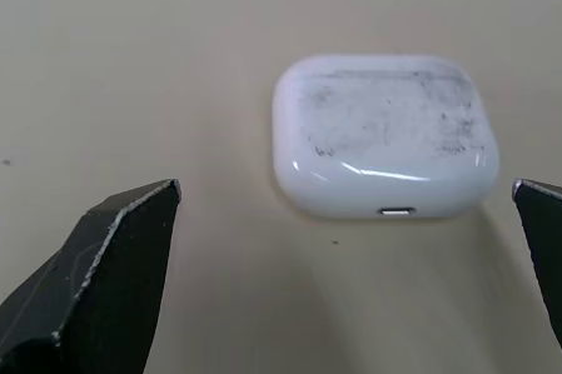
required jaw opening for the case located at [386, 136] (cm) = 5.0
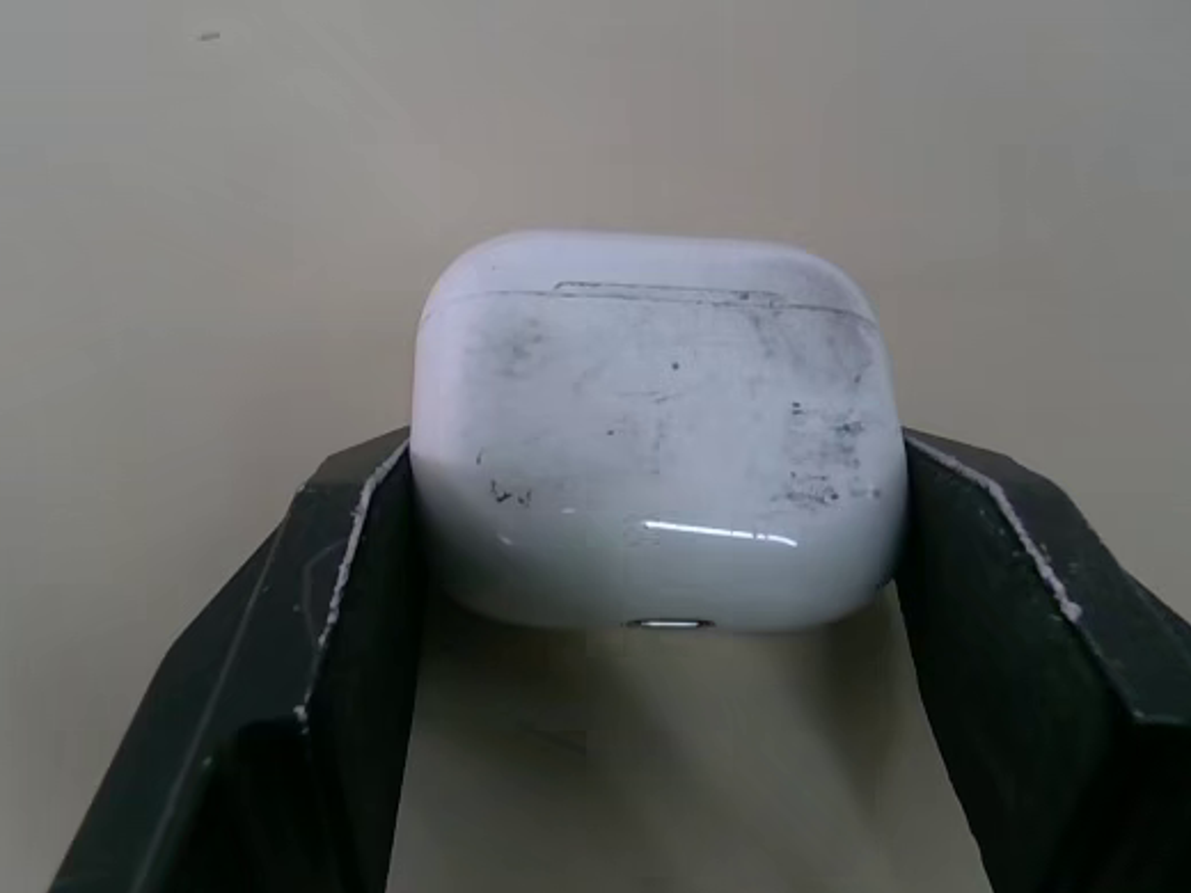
required jaw opening for the earbud case located at [658, 436] (cm) = 4.7
